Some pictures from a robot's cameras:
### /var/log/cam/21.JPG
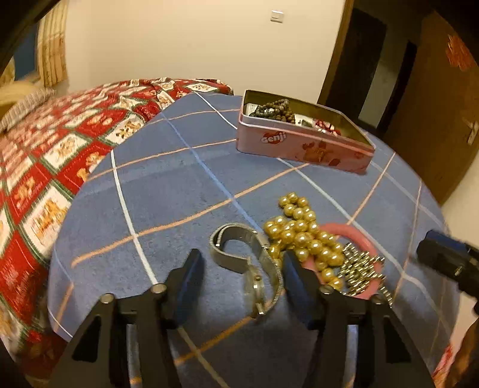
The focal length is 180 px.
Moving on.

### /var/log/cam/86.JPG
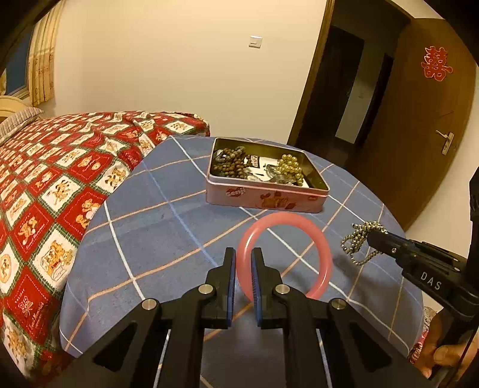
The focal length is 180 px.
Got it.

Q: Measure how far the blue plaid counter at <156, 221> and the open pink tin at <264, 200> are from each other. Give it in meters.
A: 0.158
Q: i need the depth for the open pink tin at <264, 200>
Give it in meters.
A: 0.277
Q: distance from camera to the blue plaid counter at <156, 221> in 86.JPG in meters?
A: 0.223
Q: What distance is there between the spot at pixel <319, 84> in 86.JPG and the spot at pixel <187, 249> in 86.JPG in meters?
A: 3.100
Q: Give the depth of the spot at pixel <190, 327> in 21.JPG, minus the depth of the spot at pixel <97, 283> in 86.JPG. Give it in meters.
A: -0.050
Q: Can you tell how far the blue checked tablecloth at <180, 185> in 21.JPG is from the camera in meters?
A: 0.163
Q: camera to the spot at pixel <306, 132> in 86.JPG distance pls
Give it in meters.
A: 2.823
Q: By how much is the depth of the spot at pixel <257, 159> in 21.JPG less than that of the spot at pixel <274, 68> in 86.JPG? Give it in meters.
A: 0.859
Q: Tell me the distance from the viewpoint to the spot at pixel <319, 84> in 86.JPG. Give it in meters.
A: 2.242
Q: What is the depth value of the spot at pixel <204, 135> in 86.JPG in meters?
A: 0.621
